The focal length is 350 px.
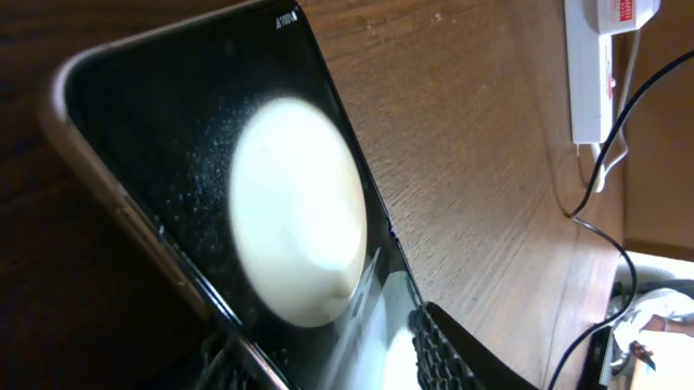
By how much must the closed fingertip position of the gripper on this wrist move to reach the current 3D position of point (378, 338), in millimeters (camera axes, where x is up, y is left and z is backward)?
(-9, -10, -10)

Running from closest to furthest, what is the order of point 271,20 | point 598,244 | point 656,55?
point 271,20 < point 598,244 < point 656,55

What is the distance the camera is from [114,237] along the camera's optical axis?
72mm

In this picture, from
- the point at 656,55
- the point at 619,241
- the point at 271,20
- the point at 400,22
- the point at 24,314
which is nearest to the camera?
the point at 24,314

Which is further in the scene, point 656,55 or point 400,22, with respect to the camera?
point 656,55

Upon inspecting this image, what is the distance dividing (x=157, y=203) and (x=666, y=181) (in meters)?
0.886

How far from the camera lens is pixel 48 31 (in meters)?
0.064

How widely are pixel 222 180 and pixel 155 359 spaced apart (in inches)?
1.77

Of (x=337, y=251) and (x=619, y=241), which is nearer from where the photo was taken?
(x=337, y=251)

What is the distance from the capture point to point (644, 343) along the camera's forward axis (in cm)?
177.4

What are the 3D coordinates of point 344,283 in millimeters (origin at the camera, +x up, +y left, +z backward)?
(-24, 1, -97)

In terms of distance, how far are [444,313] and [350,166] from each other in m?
0.047

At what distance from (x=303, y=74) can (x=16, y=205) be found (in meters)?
0.064

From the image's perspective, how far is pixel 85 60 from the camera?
5.5 cm

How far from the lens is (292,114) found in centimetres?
8.6

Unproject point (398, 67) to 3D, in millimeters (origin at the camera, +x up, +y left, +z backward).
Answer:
(51, -20, -141)

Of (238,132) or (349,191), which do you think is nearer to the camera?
(238,132)

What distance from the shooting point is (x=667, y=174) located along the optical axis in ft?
2.171

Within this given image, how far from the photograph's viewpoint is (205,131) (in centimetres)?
6.9

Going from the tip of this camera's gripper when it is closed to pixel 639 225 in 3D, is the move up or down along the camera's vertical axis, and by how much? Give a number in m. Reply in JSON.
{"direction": "down", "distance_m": 0.031}

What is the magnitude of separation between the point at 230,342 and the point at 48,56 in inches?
2.52

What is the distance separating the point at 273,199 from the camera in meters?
0.080

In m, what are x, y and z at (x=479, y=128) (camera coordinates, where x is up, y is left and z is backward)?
(0.038, -0.074, -0.196)

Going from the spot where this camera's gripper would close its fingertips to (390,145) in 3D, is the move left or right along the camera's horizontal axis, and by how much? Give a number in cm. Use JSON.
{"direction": "right", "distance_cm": 1.8}

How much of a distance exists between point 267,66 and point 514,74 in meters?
0.202

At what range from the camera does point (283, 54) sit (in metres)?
0.085

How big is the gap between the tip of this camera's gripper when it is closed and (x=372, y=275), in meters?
0.017
